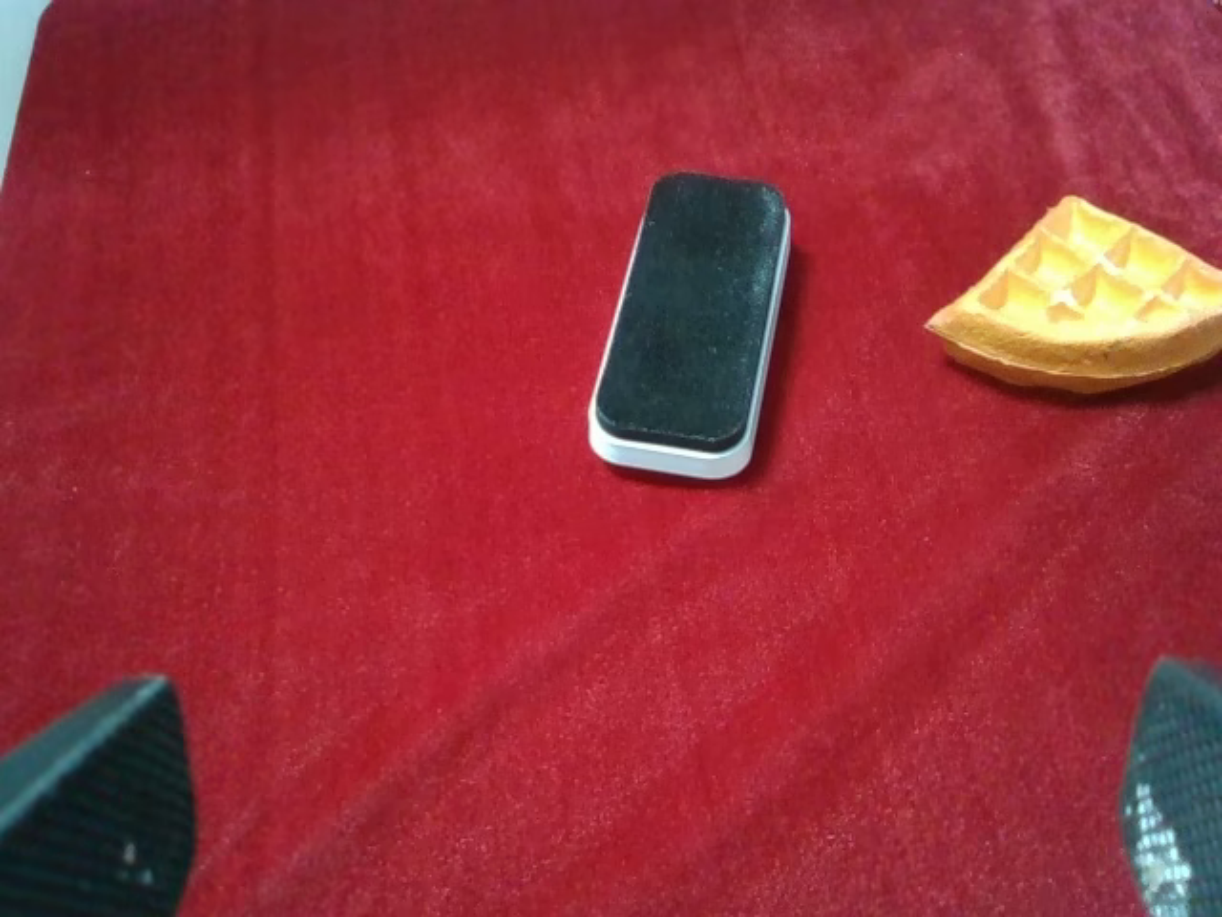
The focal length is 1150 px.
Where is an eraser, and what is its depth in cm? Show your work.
Pixel: (692, 325)
Edge pixels: (616, 311), (772, 340)
Apparent size = sqrt((772 - 616)**2 + (340 - 311)**2) = 159 px
Actual size ~ 5.8 cm
Distance = focal length * actual size / apparent size = 1150 * 5.8 / 159 = 41.9 cm
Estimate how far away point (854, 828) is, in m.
0.35
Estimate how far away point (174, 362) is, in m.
0.46
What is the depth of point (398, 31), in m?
0.57
